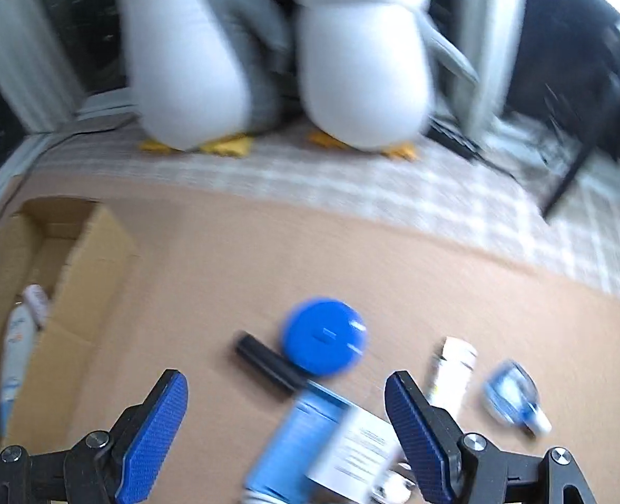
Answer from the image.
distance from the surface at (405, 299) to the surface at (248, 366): 0.12 m.
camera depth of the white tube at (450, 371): 0.18 m.
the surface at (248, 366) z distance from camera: 0.20 m.
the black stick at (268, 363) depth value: 0.19 m.
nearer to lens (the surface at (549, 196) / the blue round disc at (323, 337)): The blue round disc at (323, 337).
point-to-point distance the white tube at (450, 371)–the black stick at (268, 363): 0.11 m.
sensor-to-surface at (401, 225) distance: 0.25 m.
